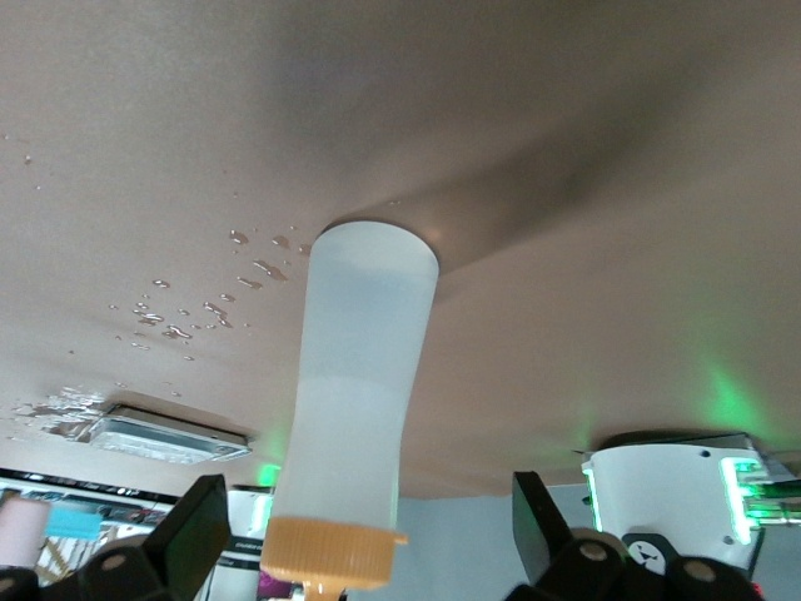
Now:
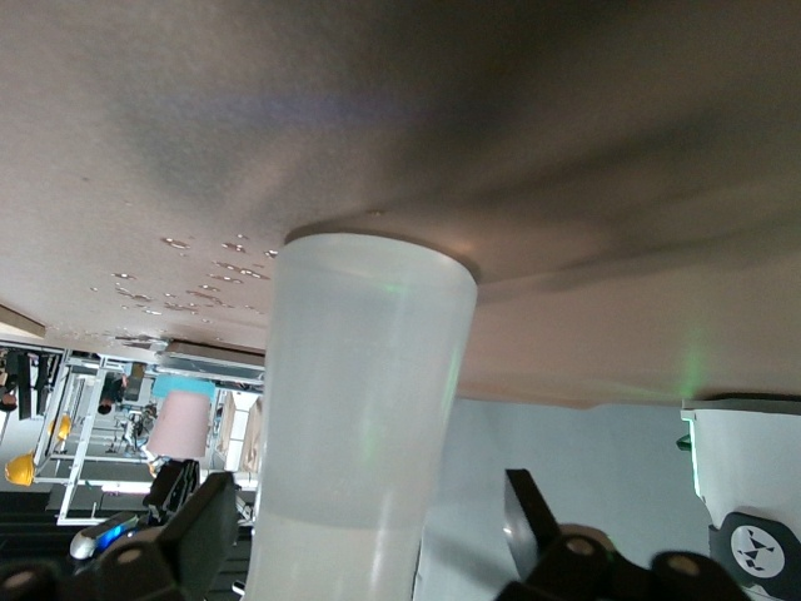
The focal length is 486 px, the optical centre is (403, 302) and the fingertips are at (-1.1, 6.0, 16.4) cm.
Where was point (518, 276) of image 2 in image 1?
[466, 263]
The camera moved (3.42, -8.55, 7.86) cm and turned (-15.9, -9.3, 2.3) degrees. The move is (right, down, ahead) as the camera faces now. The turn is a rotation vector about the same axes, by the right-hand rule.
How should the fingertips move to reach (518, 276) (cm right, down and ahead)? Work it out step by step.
In image 1: (466, 263)
Lens distortion: small
With the camera's turn undone = (466, 263) rotated by (15.9, 9.3, -2.3) degrees = (552, 111)
Shift in y = 111 - 276 = -165 px
Pixels from centre = 111 - 302 = -191 px
Depth = (focal length * move down - pixels from centre * move ahead) / shift = (486 * (-8.55) - (-191) * 7.86) / (-165) = (-4155.3 - (-1501.26)) / (-165) = -2654.04 / (-165) = 16.1 cm
Right of the camera = (x - centre x) * depth / focal length = (518 - 403) * 16.1 / 486 = 3.8 cm
Down from the camera = (y - centre y) * depth / focal length = (276 - 302) * 16.1 / 486 = -0.9 cm
Offset = (right, down, depth) - fingertips = (3.8, -0.9, 16.1) - (-1.1, 6.0, 16.4) = (4.9, -6.9, -0.3) cm
If I closed now, would that point be between the fingertips? no
